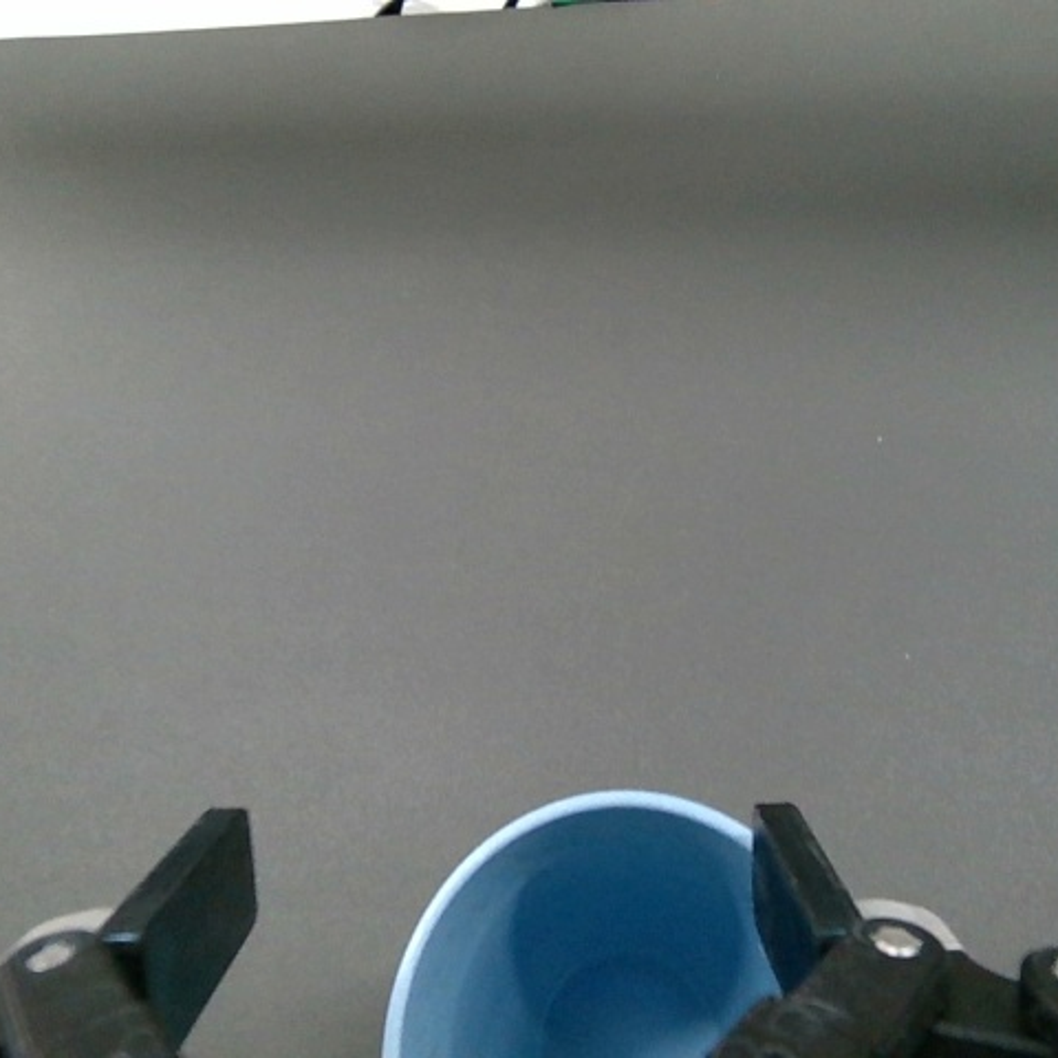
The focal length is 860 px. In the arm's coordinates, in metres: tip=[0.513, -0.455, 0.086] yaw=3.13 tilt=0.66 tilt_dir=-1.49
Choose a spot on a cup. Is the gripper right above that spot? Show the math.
Cup: pixel (589, 935)
Going straight down, the gripper lands at: (522, 887)
Gap right in the picture ≈ 0.012 m
Gap up in the picture ≈ -0.005 m
Picture right, in the arm's axes = (cos(yaw), sin(yaw)) = (cos(3.13), sin(3.13)) = (-1.000, 0.012)
Picture up, in the arm's axes = (-sin(yaw), cos(yaw)) = (-0.012, -1.000)
Move = gap right · picture right + gap up · picture up = 0.012 · (-1.000, 0.012) + (-0.005) · (-0.012, -1.000) = (-0.012, 0.005) m
Goal = tip + move = (0.513, -0.455) + (-0.012, 0.005) = (0.501, -0.450) m
Distance to move = √((-0.012)² + 0.005²) = 0.013 m
Lined up (within 0.02 m)? 0.013 < 0.02, so yes
